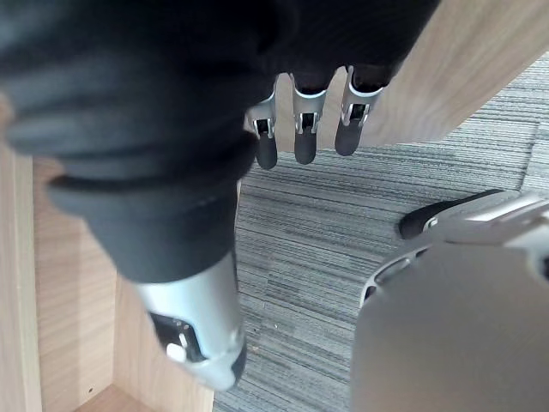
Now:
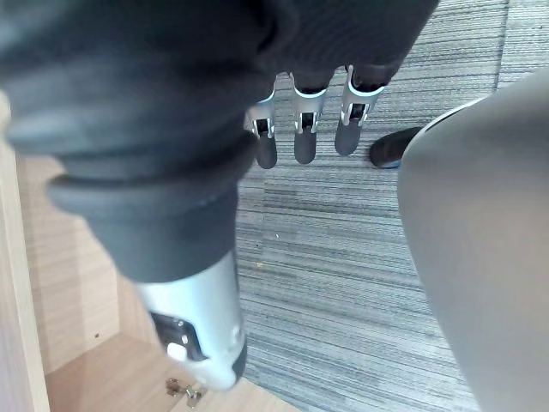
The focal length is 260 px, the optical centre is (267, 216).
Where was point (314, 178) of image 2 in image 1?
[318, 282]
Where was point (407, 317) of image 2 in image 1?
out of view
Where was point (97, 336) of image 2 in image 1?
[90, 390]
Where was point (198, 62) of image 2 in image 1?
on the gripper
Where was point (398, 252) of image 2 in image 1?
hidden
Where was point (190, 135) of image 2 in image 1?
on the gripper
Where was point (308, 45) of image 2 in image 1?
on the gripper
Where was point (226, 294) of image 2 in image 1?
on the gripper
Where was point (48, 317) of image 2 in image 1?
[47, 381]
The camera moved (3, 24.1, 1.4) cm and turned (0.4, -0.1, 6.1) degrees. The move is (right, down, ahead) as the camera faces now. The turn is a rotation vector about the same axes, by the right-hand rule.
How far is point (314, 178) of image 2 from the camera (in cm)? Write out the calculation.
In image 1: (318, 282)
Lens distortion: small
Without the rotation = (318, 282) rotated by (-0.4, 0.1, -6.1) degrees = (325, 278)
Disparity in y = 278 − 178 = 100 px
Pixels from centre = 278 − 216 = 62 px
Depth = (focal length × move down − pixels from centre × move ahead) / disparity = (260 × 24.1 − 62 × 1.4) / 100 = (6266 − 86.8) / 100 = 6179.2 / 100 = 61.8 cm
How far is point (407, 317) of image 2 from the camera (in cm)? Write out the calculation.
In image 1: out of view, so can't triangulate
Depth by eye ≈ 58.6 cm
